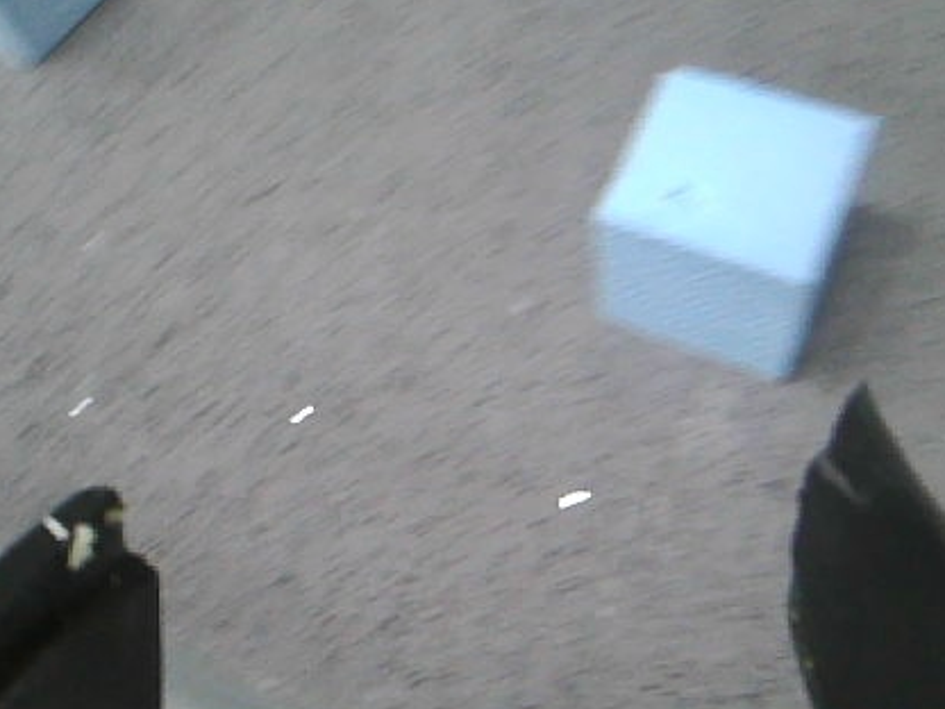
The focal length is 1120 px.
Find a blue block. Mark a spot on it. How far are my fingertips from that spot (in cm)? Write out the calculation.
Where the fingertips would meet: pixel (471, 560), depth: about 11.7 cm
Blue block: pixel (730, 194), depth: about 31.1 cm
Ahead = object depth - fingertip depth = 31.1 - 11.7 = 19.4 cm
Right of the fingertips: about 7.7 cm
Down from the fingertips: about -4.8 cm
Total distance = sqrt(ahead^2 + right^2 + down^2) = sqrt(19.4^2 + 7.7^2 + (-4.8)^2) = 21.4 cm
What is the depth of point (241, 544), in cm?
33.3
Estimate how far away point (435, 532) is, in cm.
32.8
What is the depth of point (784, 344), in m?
0.322
